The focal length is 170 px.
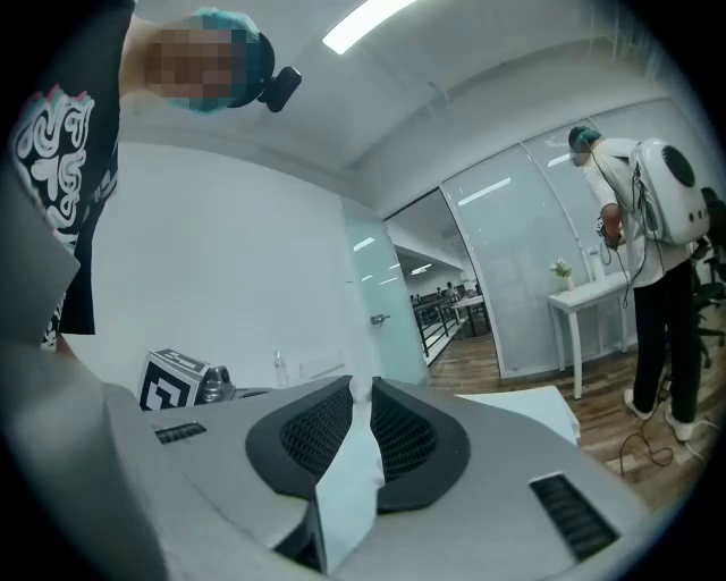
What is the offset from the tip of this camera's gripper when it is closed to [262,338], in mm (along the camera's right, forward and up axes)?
(-567, 788, -225)

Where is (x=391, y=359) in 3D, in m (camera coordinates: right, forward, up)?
(0.290, 1.568, -0.657)

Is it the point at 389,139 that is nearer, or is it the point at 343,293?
the point at 343,293

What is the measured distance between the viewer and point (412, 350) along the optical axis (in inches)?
72.35

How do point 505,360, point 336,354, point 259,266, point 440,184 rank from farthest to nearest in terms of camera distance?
point 440,184 → point 505,360 → point 336,354 → point 259,266

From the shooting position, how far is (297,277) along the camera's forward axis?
1.17 m

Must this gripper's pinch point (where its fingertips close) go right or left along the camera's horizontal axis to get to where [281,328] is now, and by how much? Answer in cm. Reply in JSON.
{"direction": "left", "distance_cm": 48.8}

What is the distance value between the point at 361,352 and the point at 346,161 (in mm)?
2579

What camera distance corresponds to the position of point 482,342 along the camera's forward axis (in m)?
2.57

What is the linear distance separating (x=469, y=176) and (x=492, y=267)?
40.67 inches

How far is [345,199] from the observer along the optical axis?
5.970ft

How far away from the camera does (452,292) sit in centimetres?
348.2

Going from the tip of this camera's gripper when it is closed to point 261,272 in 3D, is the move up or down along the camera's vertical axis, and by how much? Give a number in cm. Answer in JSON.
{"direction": "up", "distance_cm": 16.7}

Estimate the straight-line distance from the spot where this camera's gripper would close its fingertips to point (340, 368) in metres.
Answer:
1.20

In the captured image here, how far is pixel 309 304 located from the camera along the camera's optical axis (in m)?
1.17

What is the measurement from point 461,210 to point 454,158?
0.69 meters

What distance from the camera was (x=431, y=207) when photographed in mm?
2167

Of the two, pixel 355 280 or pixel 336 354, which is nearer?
pixel 336 354

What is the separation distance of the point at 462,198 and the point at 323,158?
1.90 meters

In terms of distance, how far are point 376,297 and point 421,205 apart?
1472mm

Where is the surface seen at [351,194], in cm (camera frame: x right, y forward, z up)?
(-15.8, 234.2, 142.7)

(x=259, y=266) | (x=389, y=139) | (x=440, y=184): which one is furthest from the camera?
(x=389, y=139)

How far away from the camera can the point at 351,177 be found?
2421 millimetres

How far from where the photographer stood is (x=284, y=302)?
1.05m

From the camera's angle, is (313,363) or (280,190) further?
(280,190)

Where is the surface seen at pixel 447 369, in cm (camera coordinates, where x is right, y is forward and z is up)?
(119.6, 212.5, -109.7)

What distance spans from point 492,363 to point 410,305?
1317mm
